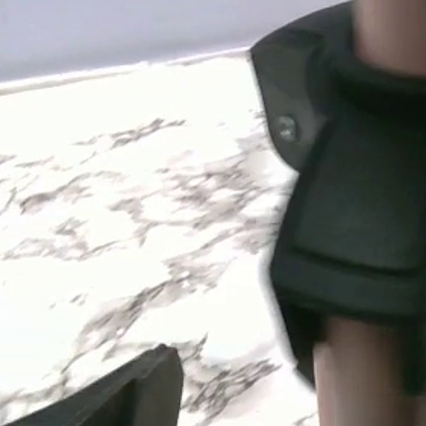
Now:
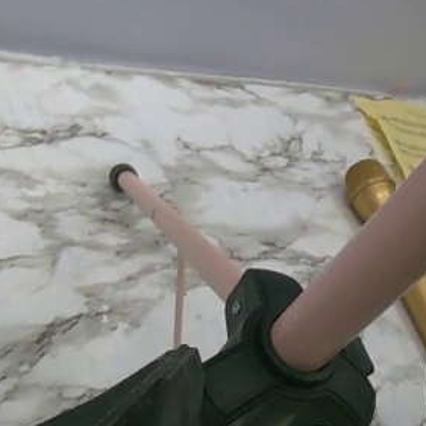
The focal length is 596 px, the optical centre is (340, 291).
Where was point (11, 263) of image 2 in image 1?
[108, 247]
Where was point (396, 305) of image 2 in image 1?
out of view
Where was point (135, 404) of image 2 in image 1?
on the gripper
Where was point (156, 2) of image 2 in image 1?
out of view
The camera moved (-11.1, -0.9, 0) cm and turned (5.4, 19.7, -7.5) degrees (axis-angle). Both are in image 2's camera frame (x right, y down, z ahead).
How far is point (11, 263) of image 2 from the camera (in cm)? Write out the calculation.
Match in image 1: (108, 247)
Lens distortion: small
With the camera's turn undone = (108, 247) rotated by (-5.4, -19.7, 7.5) degrees = (-168, 248)
Parallax in x = -168 - 11 = -179 px
Pixels from centre = -168 - 340 = -508 px
Depth = (focal length * move right - pixels from centre * move ahead) / parallax = (596 * (-11.1) - (-508) * 0) / (-179) = (-6615.6 - 0) / (-179) = -6615.6 / (-179) = 37.0 cm
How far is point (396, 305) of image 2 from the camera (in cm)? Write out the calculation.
Match in image 1: out of view, so can't triangulate
Depth by eye ≈ 55.4 cm
